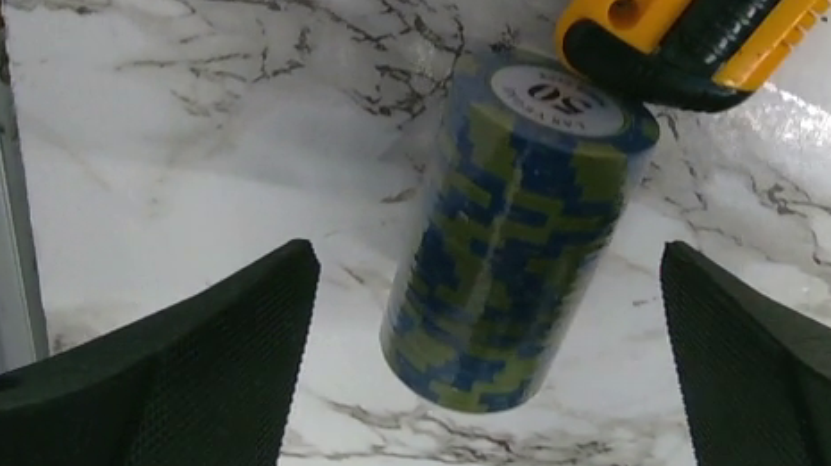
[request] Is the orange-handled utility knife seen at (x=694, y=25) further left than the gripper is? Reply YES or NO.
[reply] NO
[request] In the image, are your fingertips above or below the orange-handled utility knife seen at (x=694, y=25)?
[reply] below
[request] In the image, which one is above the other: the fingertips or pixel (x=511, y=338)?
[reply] the fingertips
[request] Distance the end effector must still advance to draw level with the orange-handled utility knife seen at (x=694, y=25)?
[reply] 0.018 m
